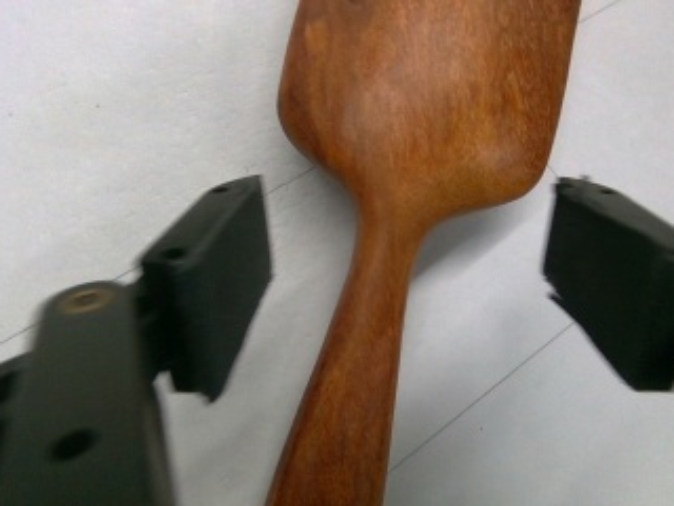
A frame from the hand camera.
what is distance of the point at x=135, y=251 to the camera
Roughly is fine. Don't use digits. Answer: one hundred forty-eight millimetres
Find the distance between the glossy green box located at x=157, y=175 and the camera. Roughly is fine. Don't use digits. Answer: not in the image
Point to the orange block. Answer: not visible
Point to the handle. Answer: x=352, y=370
